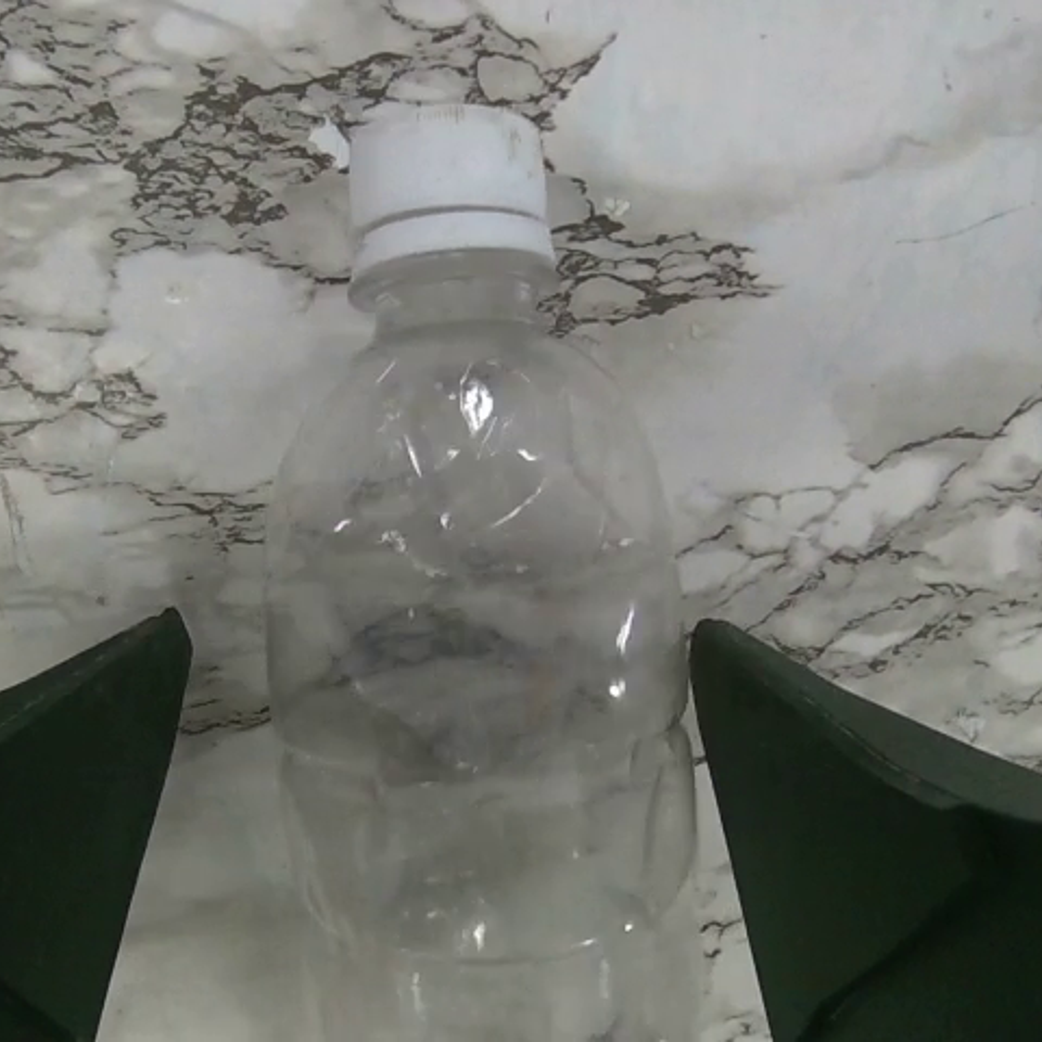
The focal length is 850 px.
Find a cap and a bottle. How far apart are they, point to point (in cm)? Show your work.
Cap: pixel (441, 174), depth ≈ 12.1 cm
Bottle: pixel (476, 591), depth ≈ 13.3 cm
Difference across the image ≈ 6.1 cm
Depth difference = 13.3 - 12.1 = 1.2 cm
Total distance = sqrt(difference across the image^2 + depth difference^2) = sqrt(6.1^2 + 1.2^2) = 6.2 cm
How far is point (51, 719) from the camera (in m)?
0.103
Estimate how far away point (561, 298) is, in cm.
16.5
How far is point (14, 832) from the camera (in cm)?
9.4
